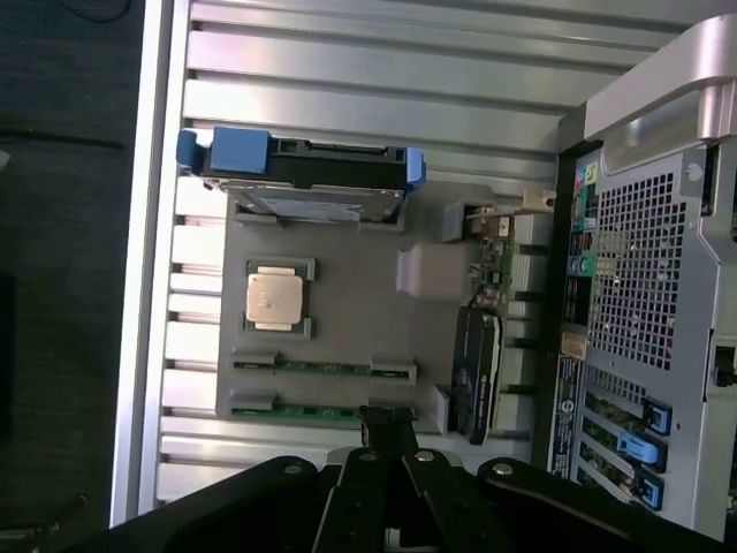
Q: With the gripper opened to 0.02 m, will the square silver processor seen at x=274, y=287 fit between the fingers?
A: no
